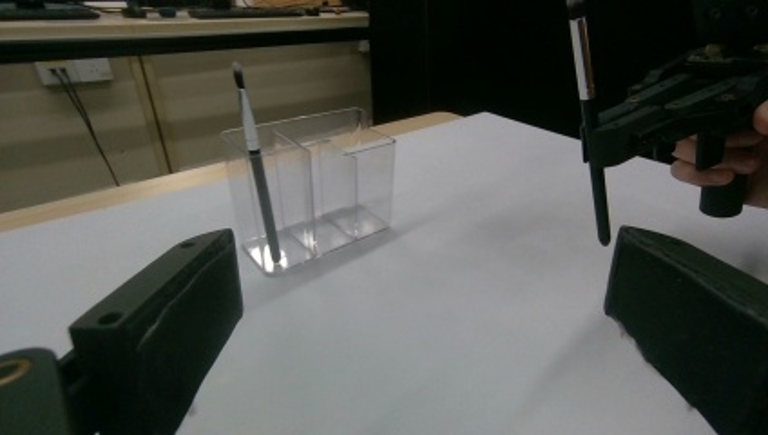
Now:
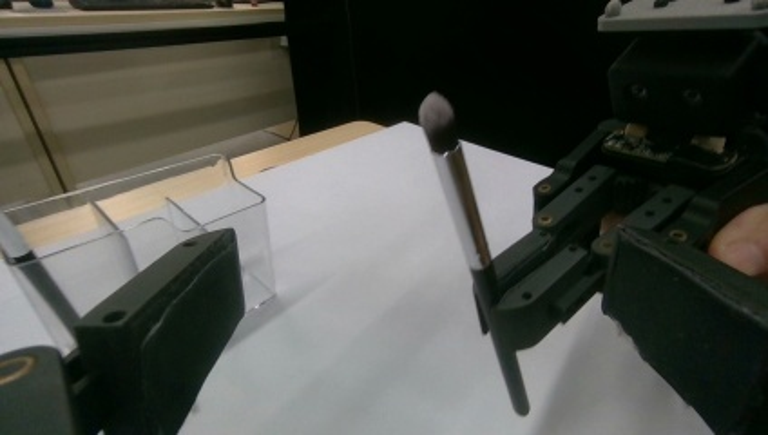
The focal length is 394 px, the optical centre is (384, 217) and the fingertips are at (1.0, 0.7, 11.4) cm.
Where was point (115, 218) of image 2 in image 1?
[295, 139]
